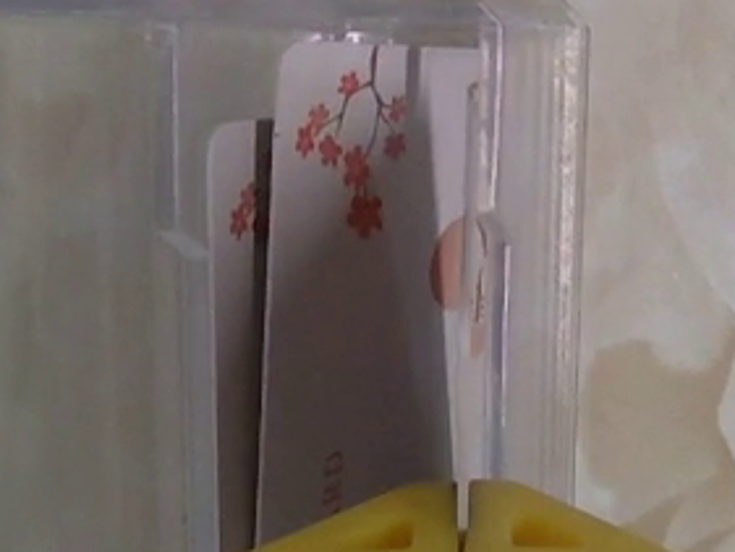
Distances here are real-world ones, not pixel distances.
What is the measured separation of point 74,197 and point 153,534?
0.06 m

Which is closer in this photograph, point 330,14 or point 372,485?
point 372,485

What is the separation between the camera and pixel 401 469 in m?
0.11

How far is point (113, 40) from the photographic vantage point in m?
0.16

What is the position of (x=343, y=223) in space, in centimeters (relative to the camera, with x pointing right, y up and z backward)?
(-0.2, 0.6, -10.7)

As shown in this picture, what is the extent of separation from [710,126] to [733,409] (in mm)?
47

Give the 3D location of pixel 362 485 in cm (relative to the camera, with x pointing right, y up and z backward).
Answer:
(0.0, -2.2, -11.1)

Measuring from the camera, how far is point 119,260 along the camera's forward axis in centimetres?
16.7

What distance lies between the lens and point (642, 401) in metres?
0.17

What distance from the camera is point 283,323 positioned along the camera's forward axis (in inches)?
4.27

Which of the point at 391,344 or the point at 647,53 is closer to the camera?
the point at 391,344

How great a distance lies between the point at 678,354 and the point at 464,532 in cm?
9.4

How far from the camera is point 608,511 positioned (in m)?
0.17

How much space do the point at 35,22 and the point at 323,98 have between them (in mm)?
73

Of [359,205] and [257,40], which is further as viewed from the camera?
[257,40]

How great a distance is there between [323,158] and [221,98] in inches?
2.29

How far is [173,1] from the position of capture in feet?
0.52

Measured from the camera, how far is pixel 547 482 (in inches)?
6.79

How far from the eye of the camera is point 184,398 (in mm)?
172

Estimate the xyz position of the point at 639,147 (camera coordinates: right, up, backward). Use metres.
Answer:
(0.043, 0.020, -0.159)

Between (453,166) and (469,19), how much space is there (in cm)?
5.5
